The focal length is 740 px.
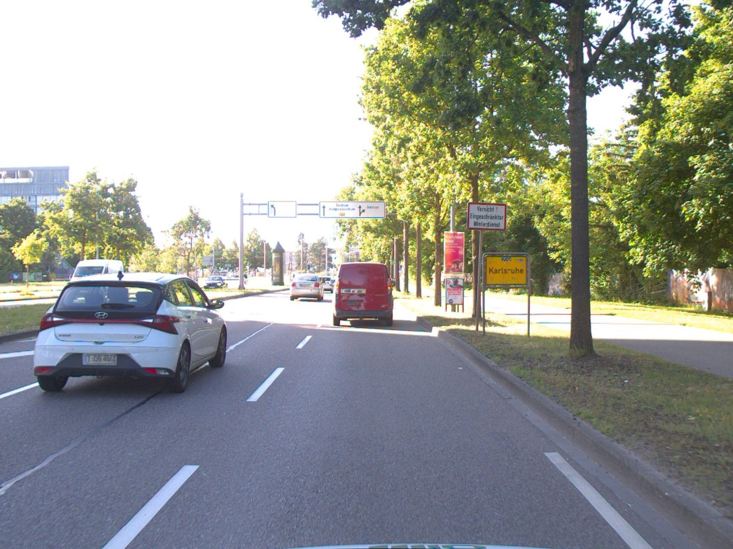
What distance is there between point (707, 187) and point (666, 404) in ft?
46.7

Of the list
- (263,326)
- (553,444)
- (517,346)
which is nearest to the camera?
(553,444)

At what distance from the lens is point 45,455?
20.0ft

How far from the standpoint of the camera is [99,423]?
747cm

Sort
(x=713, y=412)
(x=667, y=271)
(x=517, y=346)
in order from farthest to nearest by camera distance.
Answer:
(x=667, y=271)
(x=517, y=346)
(x=713, y=412)

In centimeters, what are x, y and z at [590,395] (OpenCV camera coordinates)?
(247, 127, 811)

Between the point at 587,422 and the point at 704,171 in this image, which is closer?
the point at 587,422

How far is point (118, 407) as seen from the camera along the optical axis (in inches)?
333

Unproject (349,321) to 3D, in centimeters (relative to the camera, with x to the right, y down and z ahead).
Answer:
(-52, 140, 2301)

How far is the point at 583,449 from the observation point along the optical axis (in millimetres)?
6343

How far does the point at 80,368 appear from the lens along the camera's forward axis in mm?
8031

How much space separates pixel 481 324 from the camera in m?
19.2

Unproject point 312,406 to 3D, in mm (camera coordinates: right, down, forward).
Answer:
(-609, 1432, 8432)

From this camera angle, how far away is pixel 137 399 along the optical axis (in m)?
8.81

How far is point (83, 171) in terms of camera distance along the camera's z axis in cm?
6110

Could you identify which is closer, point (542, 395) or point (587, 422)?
point (587, 422)

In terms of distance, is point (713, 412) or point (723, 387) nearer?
point (713, 412)

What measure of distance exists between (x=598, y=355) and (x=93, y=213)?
55716 millimetres

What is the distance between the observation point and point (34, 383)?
8.04 metres

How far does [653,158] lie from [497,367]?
1478 centimetres

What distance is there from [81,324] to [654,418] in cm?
600

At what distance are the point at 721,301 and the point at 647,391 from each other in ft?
94.1

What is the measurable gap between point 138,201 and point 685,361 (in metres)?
67.8
